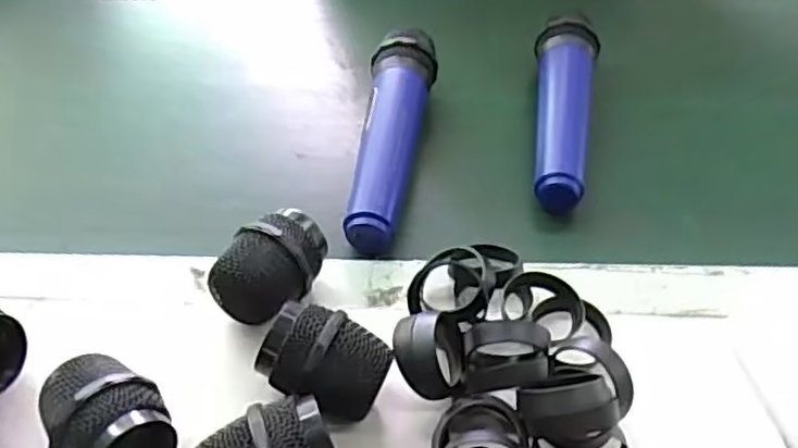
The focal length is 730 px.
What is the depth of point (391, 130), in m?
0.47
